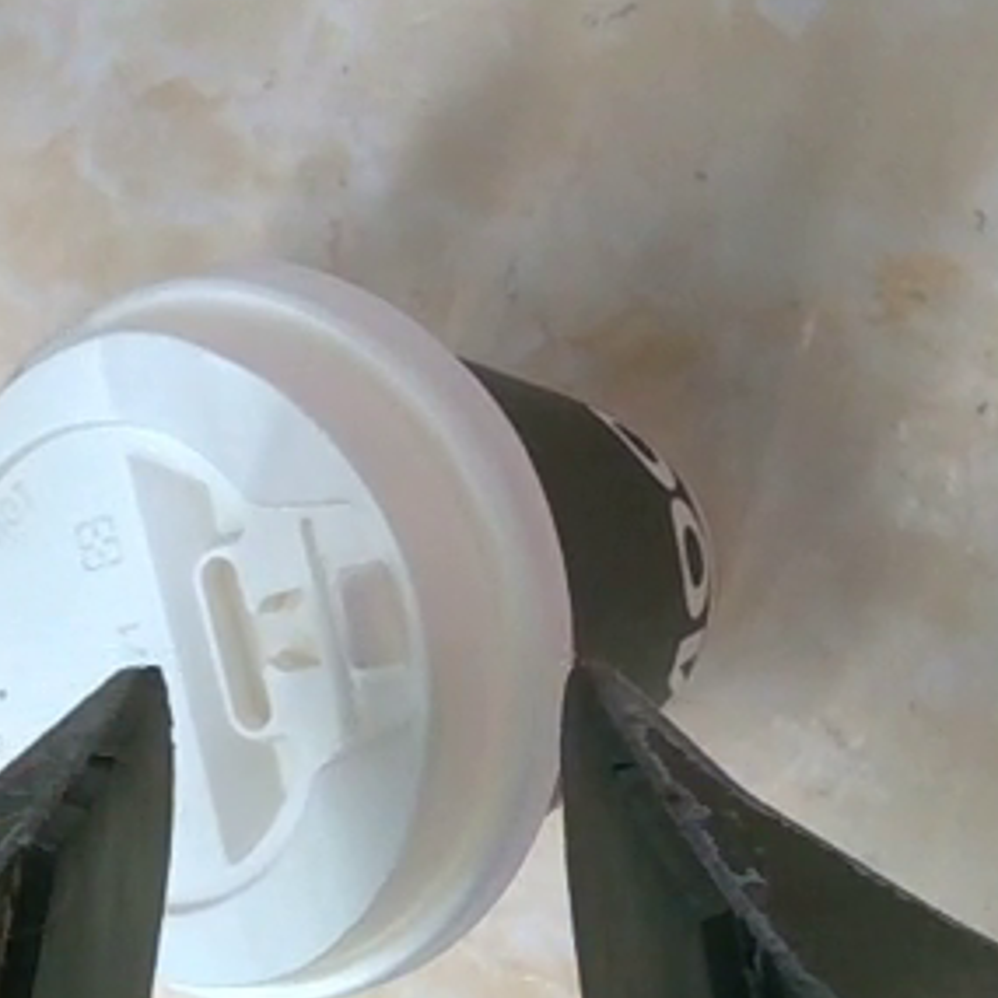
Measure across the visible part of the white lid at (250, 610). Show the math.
Actual size ≈ 8.2 cm
Edge pixels: (11, 383), (517, 863)
Size in pixels = √((517 - 11)² + (863 - 383)²) = 697 px
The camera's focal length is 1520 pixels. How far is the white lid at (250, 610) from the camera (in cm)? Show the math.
Depth = focal length · actual size / size in pixels = 1520 · 8.2 / 697 = 17.9 cm
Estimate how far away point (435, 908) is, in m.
0.168
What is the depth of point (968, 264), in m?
0.248
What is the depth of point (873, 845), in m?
0.258
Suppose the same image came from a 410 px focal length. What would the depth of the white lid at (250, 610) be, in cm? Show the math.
Depth = focal length · actual size / size in pixels = 410 · 8.2 / 697 = 4.8 cm
